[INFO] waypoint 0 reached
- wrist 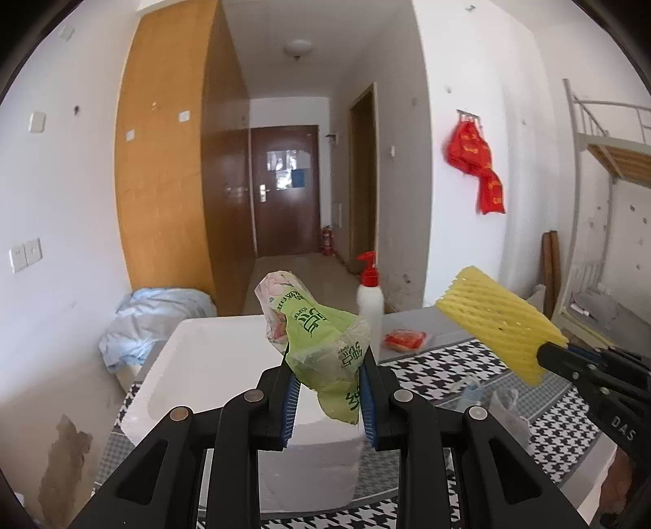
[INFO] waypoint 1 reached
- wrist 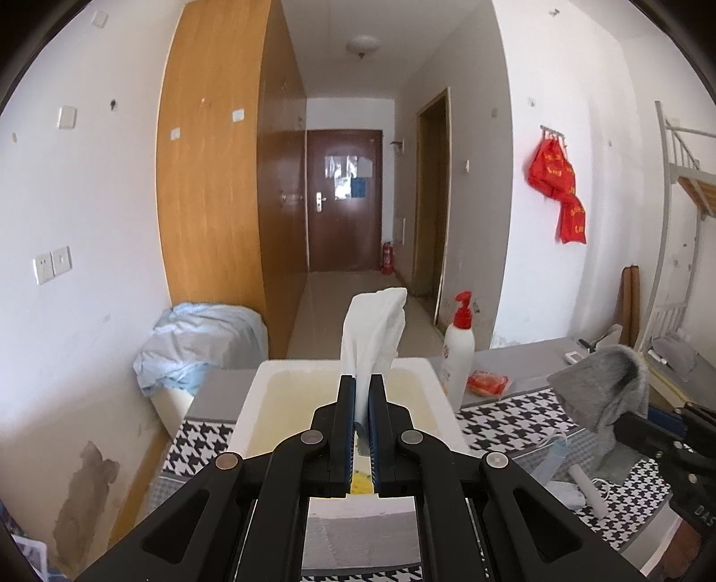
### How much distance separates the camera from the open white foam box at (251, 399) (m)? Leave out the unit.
0.2

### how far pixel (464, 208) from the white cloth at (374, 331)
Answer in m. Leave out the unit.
1.9

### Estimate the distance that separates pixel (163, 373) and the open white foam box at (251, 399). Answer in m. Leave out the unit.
1.0

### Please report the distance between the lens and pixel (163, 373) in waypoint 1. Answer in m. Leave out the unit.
0.9

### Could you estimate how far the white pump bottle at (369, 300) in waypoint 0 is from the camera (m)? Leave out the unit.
0.4

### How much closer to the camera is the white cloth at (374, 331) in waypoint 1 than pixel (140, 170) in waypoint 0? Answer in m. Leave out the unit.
0.9

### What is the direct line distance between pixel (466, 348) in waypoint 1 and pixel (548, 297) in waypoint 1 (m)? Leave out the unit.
1.5

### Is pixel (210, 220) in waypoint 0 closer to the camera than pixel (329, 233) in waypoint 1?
Yes

